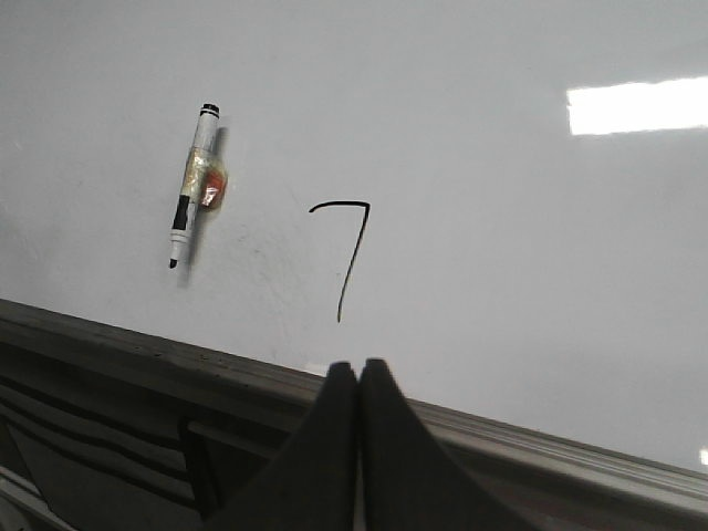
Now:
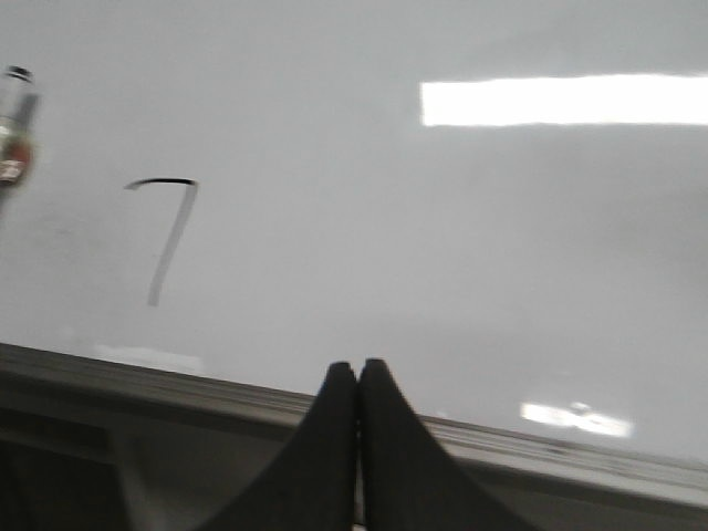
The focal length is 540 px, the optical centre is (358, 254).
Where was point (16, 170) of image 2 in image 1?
[210, 196]
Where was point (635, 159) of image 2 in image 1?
out of view
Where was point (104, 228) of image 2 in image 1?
[291, 248]
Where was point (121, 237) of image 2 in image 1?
[306, 256]
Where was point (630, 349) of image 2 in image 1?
out of view
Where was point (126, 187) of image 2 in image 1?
[309, 210]
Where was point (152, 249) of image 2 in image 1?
[335, 267]
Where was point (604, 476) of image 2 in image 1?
out of view
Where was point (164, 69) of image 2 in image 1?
[337, 93]
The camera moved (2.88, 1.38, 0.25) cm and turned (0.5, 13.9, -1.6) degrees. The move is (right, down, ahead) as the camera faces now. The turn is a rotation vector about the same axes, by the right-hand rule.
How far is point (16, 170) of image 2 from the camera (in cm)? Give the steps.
In image 1: (210, 196)
Lens distortion: small
Corrected for the turn = (210, 196) rotated by (-0.5, -13.9, 1.6) degrees = (58, 188)
Disparity in x = 58 − 16 = 42 px
Pixels from centre = 58 − 358 = -300 px
Depth = (focal length × move right − pixels from centre × move ahead) ÷ disparity = (540 × 2.88 − (-300) × 0.25) ÷ 42 = (1555.2 − (-75)) ÷ 42 = 1630.2 ÷ 42 = 38.8 cm
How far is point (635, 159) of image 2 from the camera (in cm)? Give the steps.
In image 1: out of view, so can't triangulate
Estimated depth ≈ 29.0 cm
